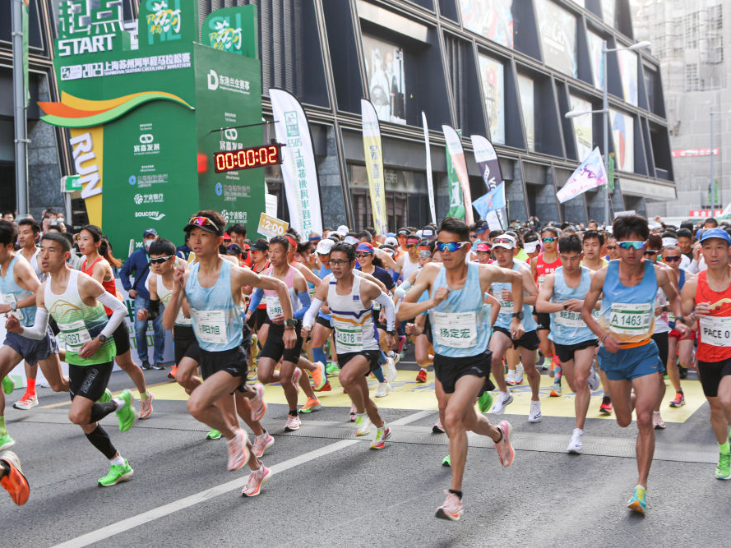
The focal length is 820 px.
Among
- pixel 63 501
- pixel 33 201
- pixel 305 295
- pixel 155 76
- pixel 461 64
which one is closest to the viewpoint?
pixel 63 501

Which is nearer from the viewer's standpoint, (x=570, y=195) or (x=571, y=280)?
(x=571, y=280)

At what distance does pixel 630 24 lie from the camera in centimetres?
6194

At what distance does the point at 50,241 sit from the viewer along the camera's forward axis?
255 inches

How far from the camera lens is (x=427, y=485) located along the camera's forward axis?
6222 millimetres

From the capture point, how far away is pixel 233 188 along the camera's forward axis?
17051mm

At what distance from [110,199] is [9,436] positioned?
955 cm

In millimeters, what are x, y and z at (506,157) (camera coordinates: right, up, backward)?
(7004, 5816, -41083)

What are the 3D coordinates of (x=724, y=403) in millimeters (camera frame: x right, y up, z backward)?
(2598, -939, -5961)

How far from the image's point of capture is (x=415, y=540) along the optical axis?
5.01m

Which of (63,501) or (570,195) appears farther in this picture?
(570,195)

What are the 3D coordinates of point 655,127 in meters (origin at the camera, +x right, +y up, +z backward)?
(23.13, 11.67, -65.72)

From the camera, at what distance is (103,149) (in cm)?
1695

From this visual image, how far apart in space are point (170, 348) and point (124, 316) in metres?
7.28

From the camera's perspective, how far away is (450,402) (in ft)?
18.2

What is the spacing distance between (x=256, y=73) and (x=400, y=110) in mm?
15719

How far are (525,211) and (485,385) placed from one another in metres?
36.4

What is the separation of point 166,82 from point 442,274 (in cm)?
1200

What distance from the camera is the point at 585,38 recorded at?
52042 millimetres

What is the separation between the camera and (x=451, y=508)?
5.10 metres

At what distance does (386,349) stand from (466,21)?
29972mm

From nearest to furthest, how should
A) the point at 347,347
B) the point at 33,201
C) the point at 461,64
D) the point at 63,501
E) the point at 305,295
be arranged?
1. the point at 63,501
2. the point at 347,347
3. the point at 305,295
4. the point at 33,201
5. the point at 461,64

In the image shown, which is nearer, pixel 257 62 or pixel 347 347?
pixel 347 347
